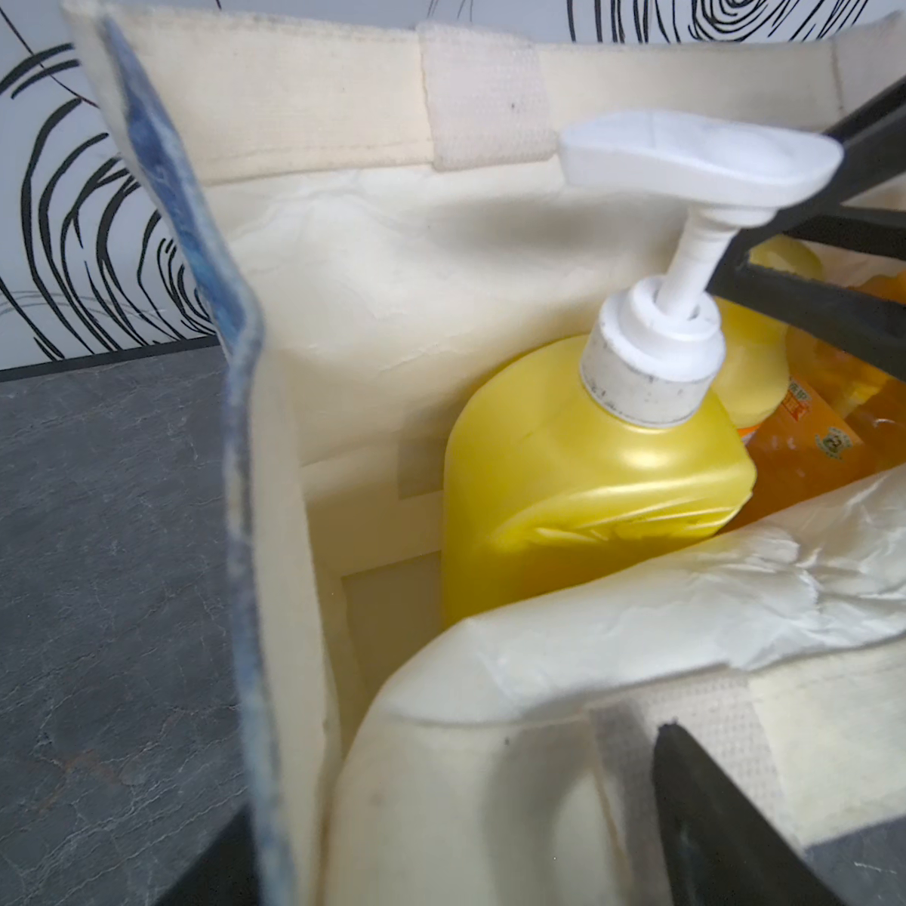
> Which image half, right or left, should the arm drop a lid in so it is on the other side from the yellow pump bottle @ 596,463?
[A] left
[B] right
[A] left
> Hooking the yellow pump bottle @ 596,463 and towing it rightward across the picture would take it which way, away from the centre or toward the centre?
[A] away from the centre
[B] toward the centre
[A] away from the centre
> In pixel coordinates where y counts downward from the top row, which of the yellow pump bottle @ 596,463 or the white pump has the larger y value?
[A] the white pump
[B] the yellow pump bottle
[B] the yellow pump bottle
> For a loop over y counting up from 0 in top-left-origin pixel coordinates, which is reached first, the yellow pump bottle @ 596,463 or the white pump?
[A] the yellow pump bottle
[B] the white pump
[B] the white pump
